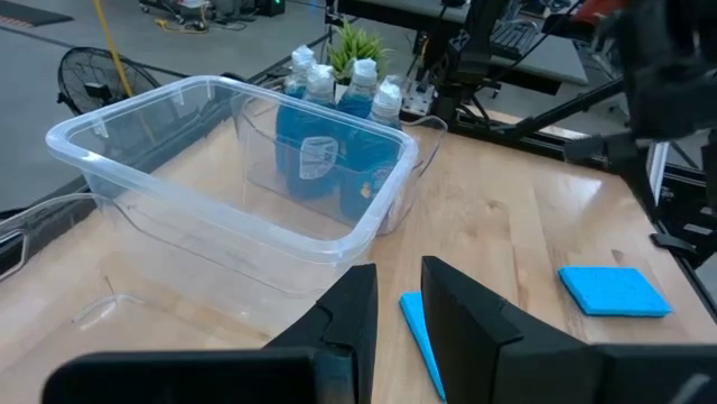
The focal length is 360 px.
Prompt: If you sort the blue dish-soap bottle at (312,156) and the bright-blue sponge at (611,291) by x ascending, which is at index 0, the blue dish-soap bottle at (312,156) or the bright-blue sponge at (611,291)?
Response: the blue dish-soap bottle

Prompt: Suppose another picture is butted against this photo's right edge. Is the bright-blue sponge at (611,291) nearer that shared border than the opposite edge?
Response: yes

Prompt: When handing tools across in bottom-to-top image order, which of the blue sponge at (411,304) or the blue dish-soap bottle at (312,156) passes over last?
Response: the blue dish-soap bottle

Prompt: Starting a slow downward pan at the top of the picture, which would a viewer see before the other: the bright-blue sponge at (611,291) or the blue dish-soap bottle at (312,156)?
Response: the blue dish-soap bottle

